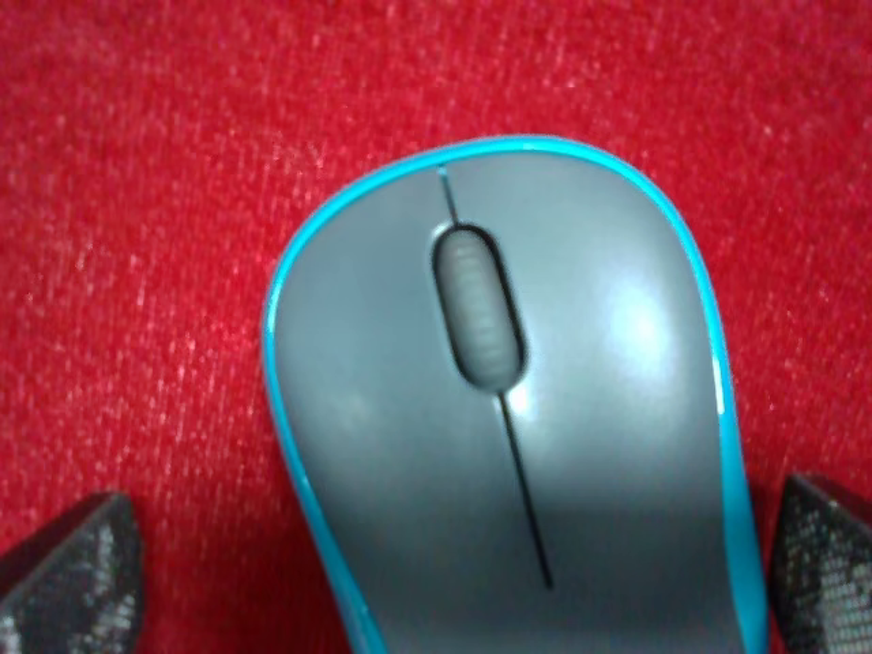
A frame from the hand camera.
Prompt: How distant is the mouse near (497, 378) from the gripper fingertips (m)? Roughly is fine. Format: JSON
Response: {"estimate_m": 0.03}

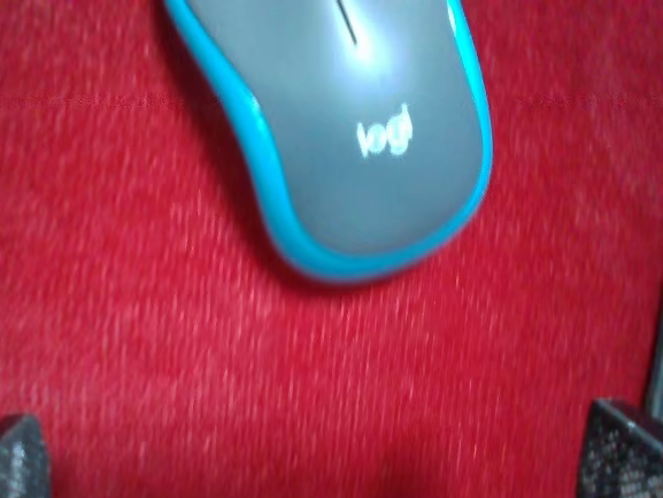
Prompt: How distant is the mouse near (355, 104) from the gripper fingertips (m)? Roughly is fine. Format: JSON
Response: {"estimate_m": 0.07}

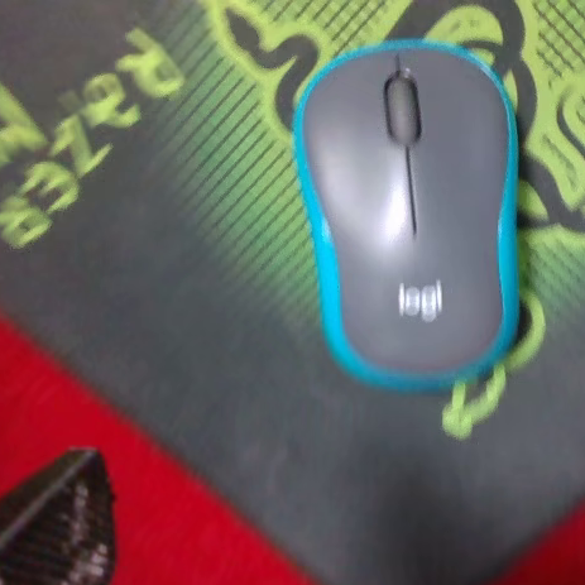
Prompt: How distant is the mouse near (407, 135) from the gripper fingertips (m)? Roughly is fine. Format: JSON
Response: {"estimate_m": 0.10}

